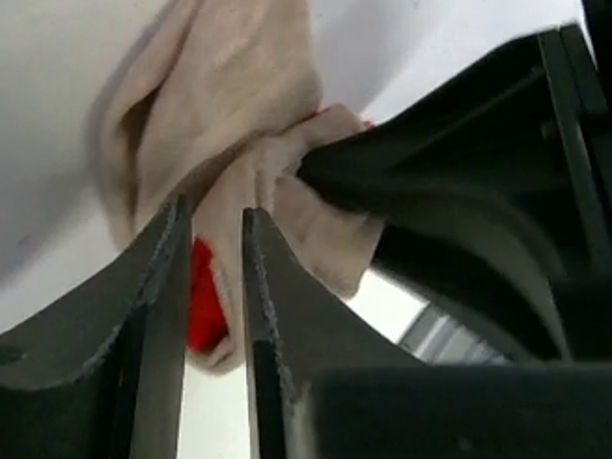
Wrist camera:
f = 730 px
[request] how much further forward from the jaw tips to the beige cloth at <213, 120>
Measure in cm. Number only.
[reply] 4.0
